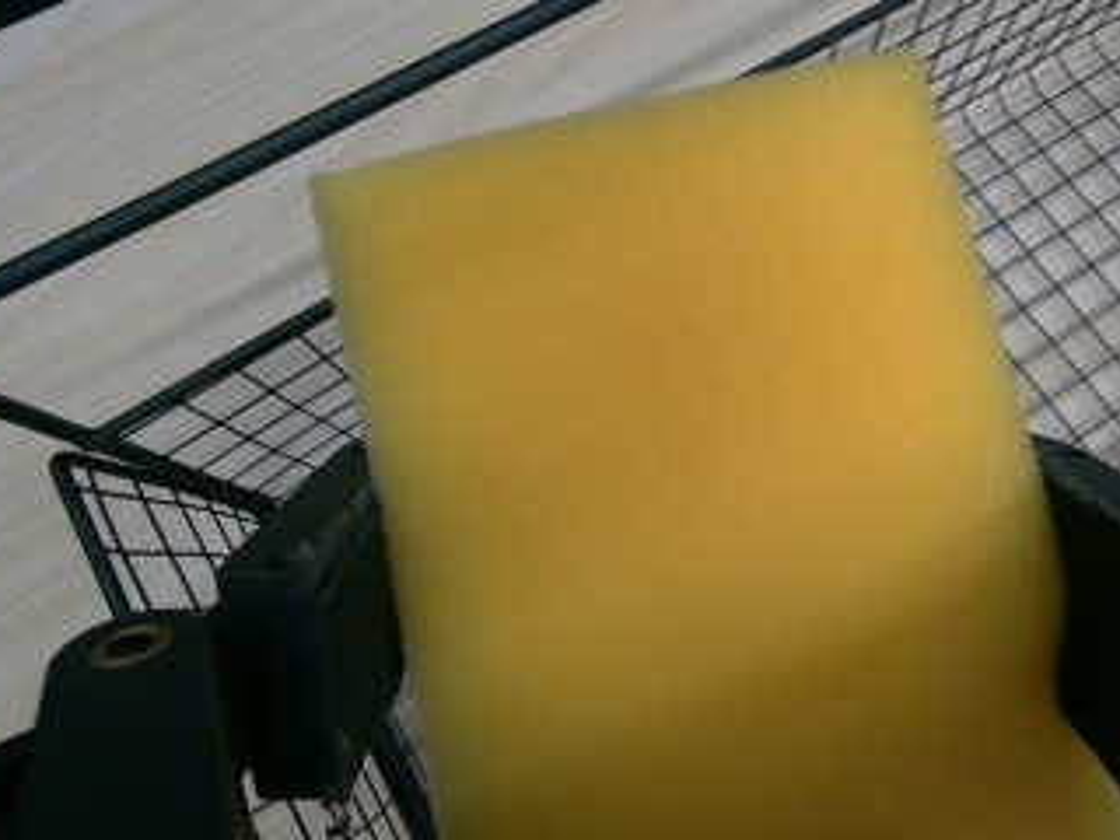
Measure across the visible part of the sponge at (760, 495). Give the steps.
Real size ≈ 6.7 cm
Opposite edges: (395, 569), (1026, 442)
Apparent size = √((1026 - 395)² + (569 - 442)²) = 644 px
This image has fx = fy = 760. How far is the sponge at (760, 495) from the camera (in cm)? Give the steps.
Depth = focal length · real size / apparent size = 760 · 6.7 / 644 = 7.9 cm
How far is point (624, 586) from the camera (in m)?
0.07
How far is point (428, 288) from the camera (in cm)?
7.6
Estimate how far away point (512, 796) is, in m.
0.07
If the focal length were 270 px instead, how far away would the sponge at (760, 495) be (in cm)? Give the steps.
Depth = focal length · real size / apparent size = 270 · 6.7 / 644 = 2.8 cm
